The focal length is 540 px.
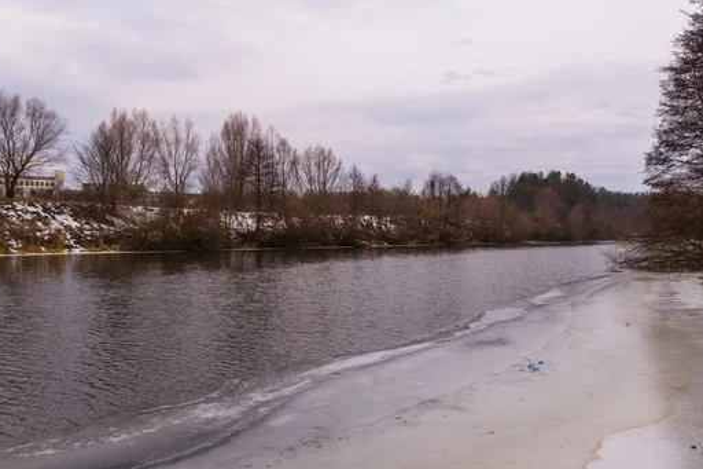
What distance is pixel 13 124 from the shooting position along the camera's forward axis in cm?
5559

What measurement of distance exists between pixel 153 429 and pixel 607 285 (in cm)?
2118

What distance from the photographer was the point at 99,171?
58.5 m

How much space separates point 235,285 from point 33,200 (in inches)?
1526

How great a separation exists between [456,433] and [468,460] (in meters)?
0.84

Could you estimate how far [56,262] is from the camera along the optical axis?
36174 millimetres

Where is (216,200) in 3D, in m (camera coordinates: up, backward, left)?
(3.59, -57.48, 14.26)

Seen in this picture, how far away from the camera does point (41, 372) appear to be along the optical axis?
10.1 meters

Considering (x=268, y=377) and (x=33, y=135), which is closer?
(x=268, y=377)

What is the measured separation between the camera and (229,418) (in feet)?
25.0

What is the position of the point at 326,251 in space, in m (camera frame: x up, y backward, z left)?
(-1.75, -56.46, 2.64)

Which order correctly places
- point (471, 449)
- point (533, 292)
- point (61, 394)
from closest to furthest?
point (471, 449) < point (61, 394) < point (533, 292)

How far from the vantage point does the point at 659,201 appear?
90.2ft

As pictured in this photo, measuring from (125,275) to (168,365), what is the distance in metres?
18.5

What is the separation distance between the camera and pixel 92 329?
14.0 meters

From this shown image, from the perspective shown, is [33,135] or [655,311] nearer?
[655,311]

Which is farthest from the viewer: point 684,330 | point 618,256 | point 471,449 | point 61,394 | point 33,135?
point 33,135

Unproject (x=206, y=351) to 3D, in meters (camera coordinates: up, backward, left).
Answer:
(-2.54, -11.74, 3.15)

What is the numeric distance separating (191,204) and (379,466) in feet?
183

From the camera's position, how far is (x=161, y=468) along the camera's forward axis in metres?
5.95

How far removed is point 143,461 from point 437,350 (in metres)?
6.93

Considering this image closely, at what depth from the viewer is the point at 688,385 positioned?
7656mm

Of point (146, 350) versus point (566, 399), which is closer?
point (566, 399)
